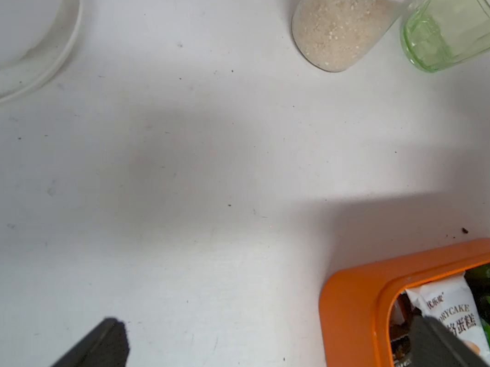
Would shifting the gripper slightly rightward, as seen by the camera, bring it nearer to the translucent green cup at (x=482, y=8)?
yes
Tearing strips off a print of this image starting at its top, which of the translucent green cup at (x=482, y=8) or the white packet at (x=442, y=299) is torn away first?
the translucent green cup
